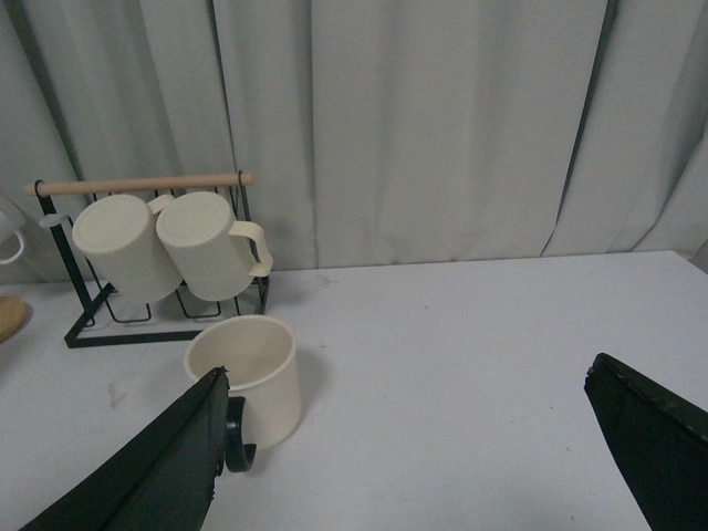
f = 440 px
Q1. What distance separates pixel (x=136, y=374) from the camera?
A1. Approximately 47.4 cm.

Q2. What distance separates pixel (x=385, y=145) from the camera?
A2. Approximately 53.2 cm.

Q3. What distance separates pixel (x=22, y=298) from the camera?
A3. Approximately 61.2 cm.

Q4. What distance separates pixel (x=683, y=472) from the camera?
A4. Approximately 7.4 cm.

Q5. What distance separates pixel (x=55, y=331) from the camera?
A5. Approximately 54.5 cm.

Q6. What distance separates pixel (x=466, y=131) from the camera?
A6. Approximately 53.0 cm.

